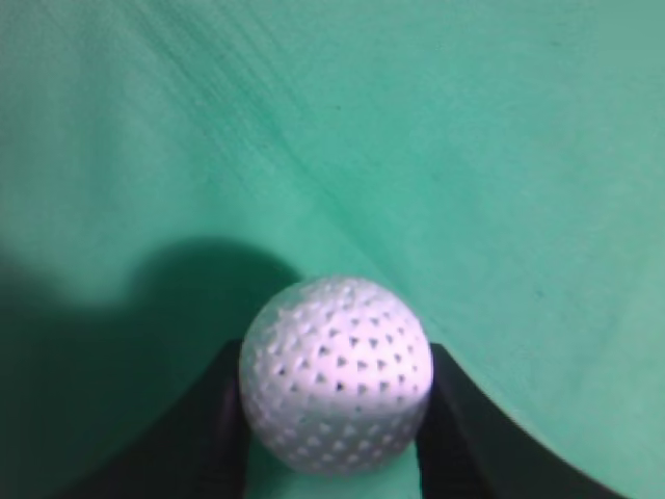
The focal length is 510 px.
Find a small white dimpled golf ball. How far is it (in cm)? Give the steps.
Pixel: (336, 356)
Edges: (336, 278), (336, 474)
Span in pixels = 474 - 278 = 196 px
Actual span ~ 3.7 cm
Depth = focal length * actual span / span in pixels = 510 * 3.7 / 196 = 9.6 cm
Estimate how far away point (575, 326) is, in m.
0.146
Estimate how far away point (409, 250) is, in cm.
15.1
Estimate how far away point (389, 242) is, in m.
0.151
